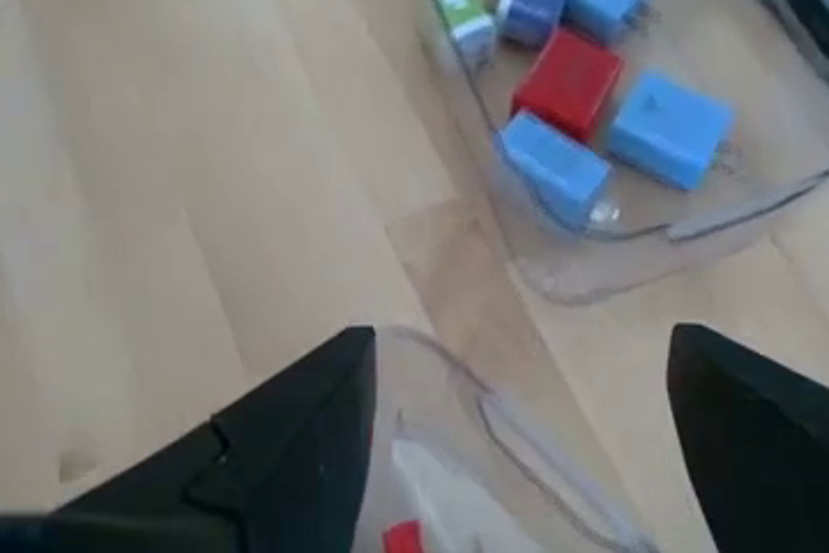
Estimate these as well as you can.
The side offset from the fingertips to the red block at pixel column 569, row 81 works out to 1.9 inches to the right.
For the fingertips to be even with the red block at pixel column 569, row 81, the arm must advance 12.7 inches.
